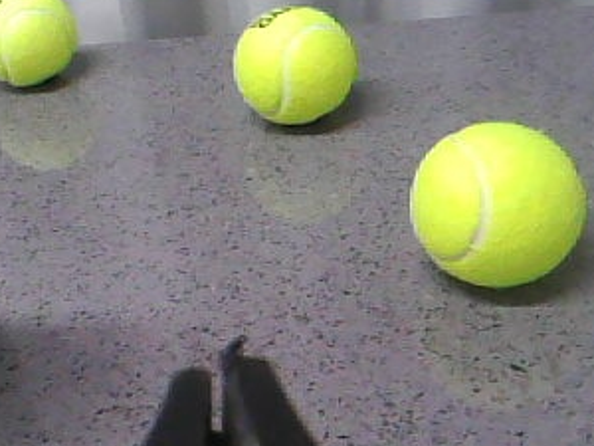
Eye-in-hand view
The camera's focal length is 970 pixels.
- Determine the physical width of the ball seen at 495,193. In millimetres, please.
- 65 mm.
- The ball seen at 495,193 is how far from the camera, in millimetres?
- 367 mm.
